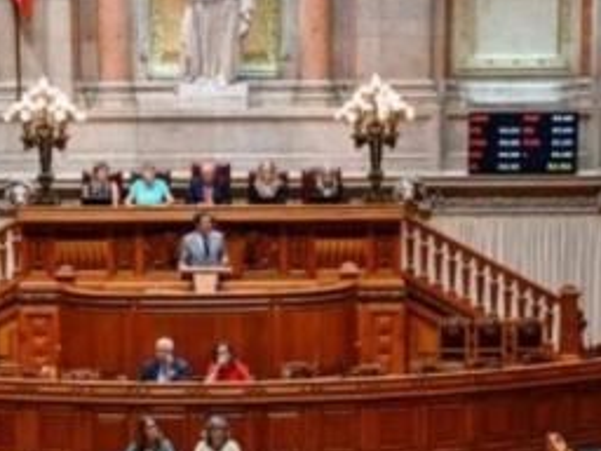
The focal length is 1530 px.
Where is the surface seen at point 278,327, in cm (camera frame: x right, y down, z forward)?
(-23, 104, 1547)

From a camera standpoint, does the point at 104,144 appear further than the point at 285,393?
Yes

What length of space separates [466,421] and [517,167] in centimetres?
567

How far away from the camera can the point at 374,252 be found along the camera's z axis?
1672 cm

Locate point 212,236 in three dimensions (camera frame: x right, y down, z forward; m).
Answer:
(-0.93, 0.11, 16.21)

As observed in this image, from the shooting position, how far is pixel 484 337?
50.1ft

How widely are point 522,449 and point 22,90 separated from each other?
26.5 feet

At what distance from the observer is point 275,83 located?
1941 cm

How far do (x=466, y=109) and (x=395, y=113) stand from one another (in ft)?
6.81

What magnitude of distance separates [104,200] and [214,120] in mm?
2389

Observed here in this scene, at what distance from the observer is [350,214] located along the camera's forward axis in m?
16.6

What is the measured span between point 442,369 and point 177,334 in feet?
8.95

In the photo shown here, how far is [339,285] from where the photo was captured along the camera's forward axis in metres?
15.9

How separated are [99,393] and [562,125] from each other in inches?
310

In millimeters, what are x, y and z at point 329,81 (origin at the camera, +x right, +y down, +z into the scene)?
(365, -1808, 19305)

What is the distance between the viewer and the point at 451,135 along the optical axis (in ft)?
62.9

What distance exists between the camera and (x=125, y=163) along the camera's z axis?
1886cm

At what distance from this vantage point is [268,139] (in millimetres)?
18954

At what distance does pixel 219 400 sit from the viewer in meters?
13.3

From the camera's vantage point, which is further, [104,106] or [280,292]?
[104,106]
